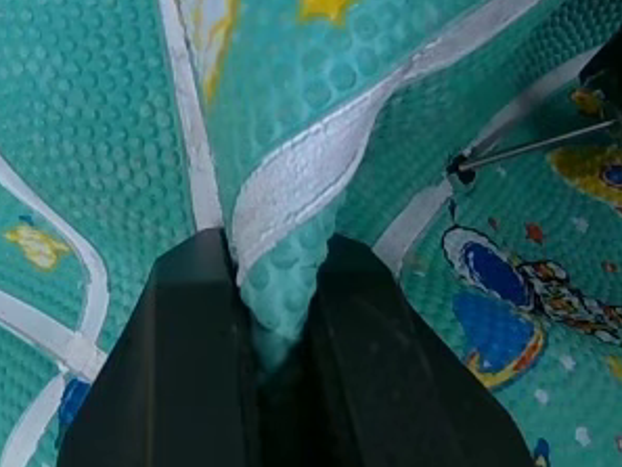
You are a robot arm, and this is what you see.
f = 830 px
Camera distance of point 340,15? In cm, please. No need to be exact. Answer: 8
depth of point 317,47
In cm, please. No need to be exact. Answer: 8
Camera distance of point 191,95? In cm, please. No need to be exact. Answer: 9
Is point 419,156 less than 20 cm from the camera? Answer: yes
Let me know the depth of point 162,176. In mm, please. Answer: 100
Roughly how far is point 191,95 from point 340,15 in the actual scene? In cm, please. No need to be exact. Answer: 2
